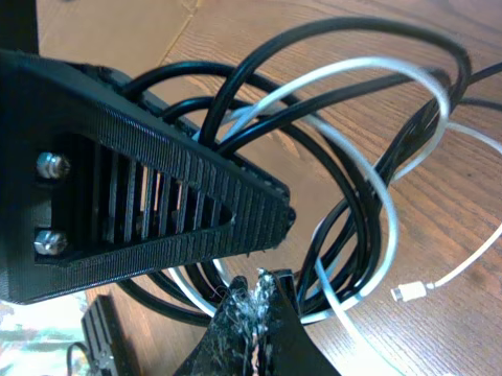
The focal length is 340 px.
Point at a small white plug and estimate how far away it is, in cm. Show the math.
Position in the image: (409, 291)
Edge pixels: (392, 294), (425, 289)
Span in the image = √((425 - 392)² + (294 - 289)²) = 33 px
Actual span ≈ 2.8 cm
Distance from the camera = focal length × actual span / span in the image = 340 × 2.8 / 33 = 28.8 cm
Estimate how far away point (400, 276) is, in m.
0.306
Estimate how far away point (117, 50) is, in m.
0.734
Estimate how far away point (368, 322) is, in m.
0.309
